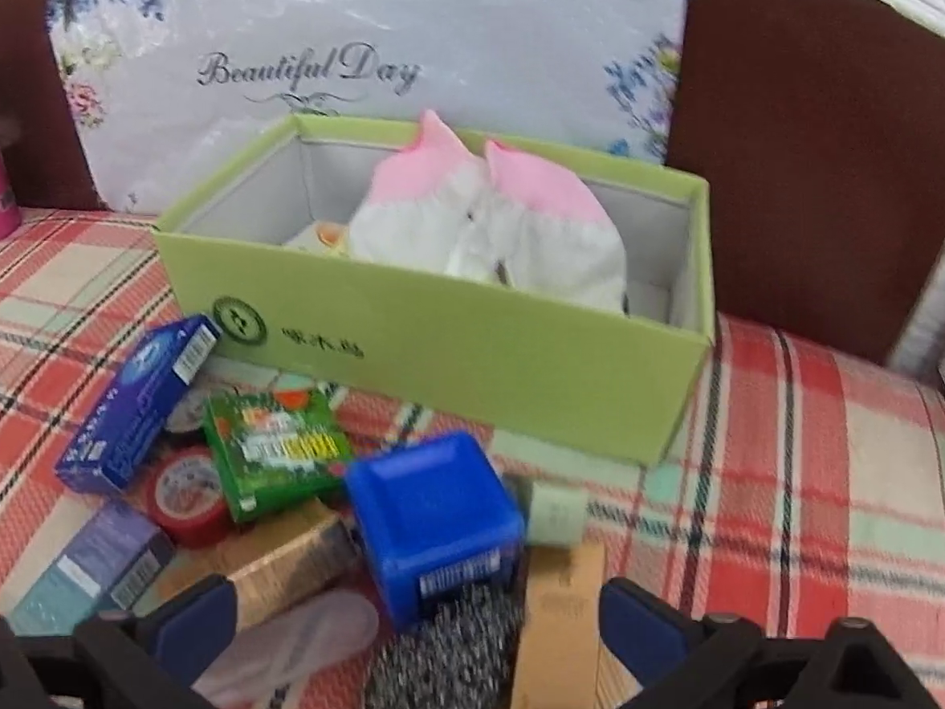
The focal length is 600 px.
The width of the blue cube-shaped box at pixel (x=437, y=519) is 55 millimetres.
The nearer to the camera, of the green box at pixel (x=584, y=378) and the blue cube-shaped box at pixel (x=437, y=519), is the blue cube-shaped box.
